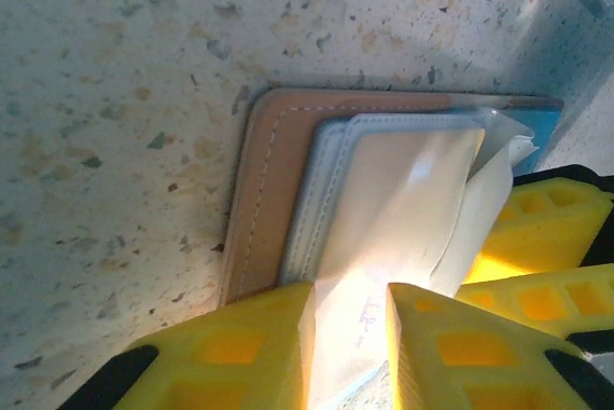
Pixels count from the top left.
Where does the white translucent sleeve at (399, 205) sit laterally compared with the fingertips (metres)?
0.012 metres right.
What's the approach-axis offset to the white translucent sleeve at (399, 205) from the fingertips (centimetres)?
Approx. 1.9 centimetres.
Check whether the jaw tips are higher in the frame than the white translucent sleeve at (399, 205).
No.
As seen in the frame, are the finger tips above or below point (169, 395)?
Above.
